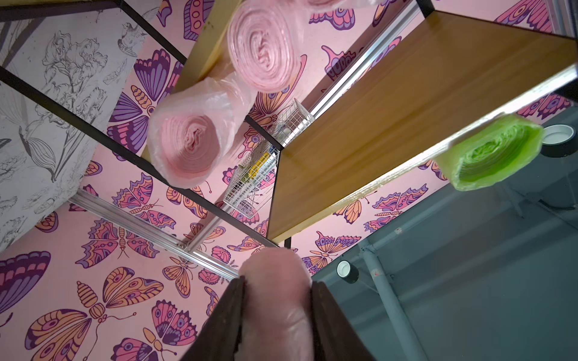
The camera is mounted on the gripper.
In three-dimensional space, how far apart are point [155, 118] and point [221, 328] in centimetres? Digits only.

10.7

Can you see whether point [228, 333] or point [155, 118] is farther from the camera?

point [155, 118]

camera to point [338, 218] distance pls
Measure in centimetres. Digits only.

81.1

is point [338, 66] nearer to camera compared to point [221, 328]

no

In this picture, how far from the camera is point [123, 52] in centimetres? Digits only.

40.1

